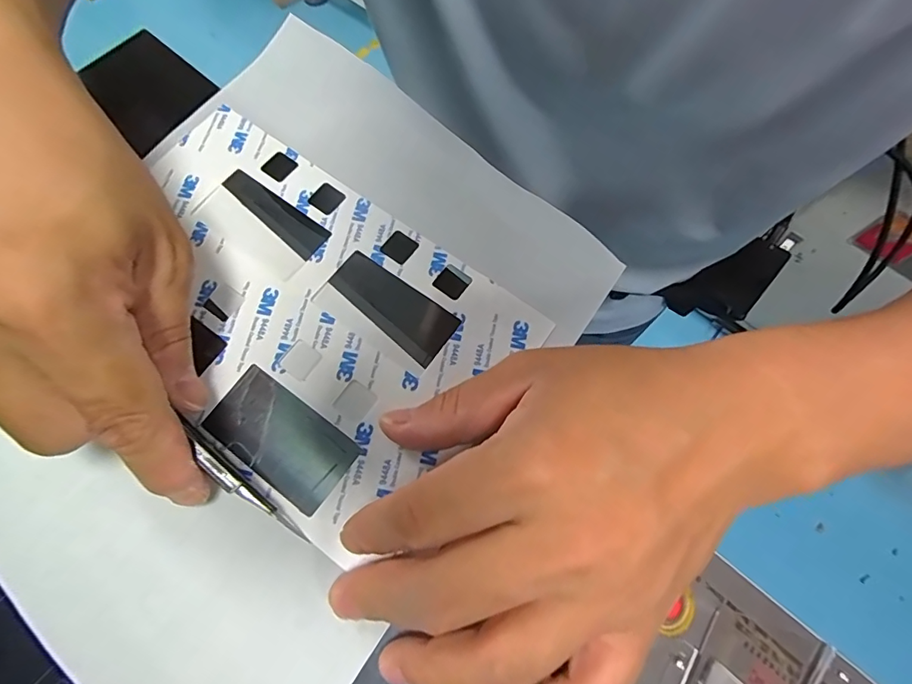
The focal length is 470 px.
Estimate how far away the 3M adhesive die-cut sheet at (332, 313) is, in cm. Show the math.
Endpoints: (150, 155), (454, 382)
Real size ≈ 16.7 cm
Size in pixels = √((454 − 150)² + (382 − 155)²) = 379 px
Depth = focal length × real size ÷ size in pixels = 470 × 16.7 ÷ 379 = 20.7 cm
